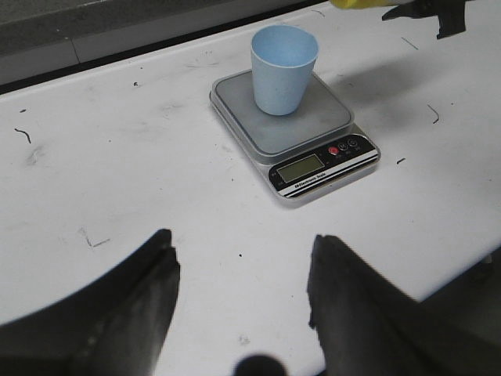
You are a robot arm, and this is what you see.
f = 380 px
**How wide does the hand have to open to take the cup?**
2.6 inches

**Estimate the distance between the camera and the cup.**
15.6 inches

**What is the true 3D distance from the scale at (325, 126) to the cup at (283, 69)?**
4.0 inches

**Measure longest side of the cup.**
3.9 inches

